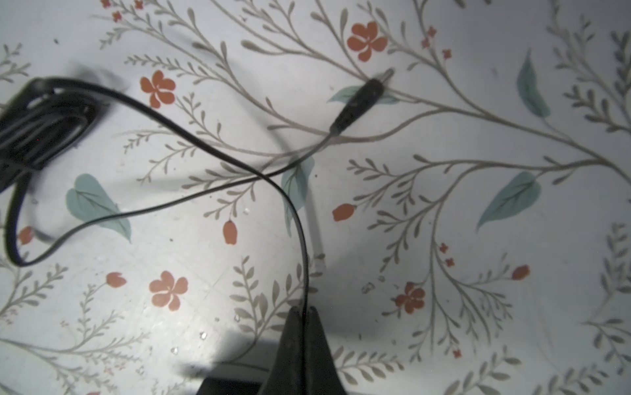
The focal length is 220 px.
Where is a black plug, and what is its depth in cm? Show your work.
Location: (369, 93)
Opposite edges: (330, 133), (393, 69)
Apparent size = sqrt((393 - 330)**2 + (133 - 69)**2) = 90 px
Actual size ~ 3.7 cm
Depth = focal length * actual size / apparent size = 220 * 3.7 / 90 = 9.0 cm
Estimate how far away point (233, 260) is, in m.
0.098
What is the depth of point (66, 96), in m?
0.089
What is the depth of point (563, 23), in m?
0.094
